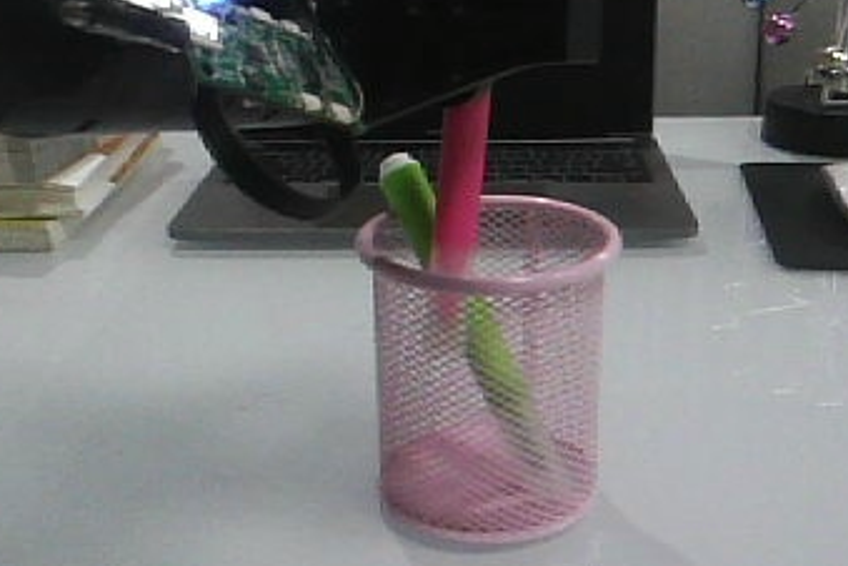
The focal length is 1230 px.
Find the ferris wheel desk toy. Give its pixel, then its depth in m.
(844, 106), 0.878 m
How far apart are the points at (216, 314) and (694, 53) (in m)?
0.653
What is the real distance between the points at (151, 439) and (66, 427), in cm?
4.1
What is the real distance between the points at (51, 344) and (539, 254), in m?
0.265
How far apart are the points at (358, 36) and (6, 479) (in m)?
0.494
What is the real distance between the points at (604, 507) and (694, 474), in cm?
4.7
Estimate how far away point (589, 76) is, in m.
0.874
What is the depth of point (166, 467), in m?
0.478
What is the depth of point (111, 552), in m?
0.424
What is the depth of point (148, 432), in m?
0.505
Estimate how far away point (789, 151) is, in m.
0.872
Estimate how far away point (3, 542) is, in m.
0.431
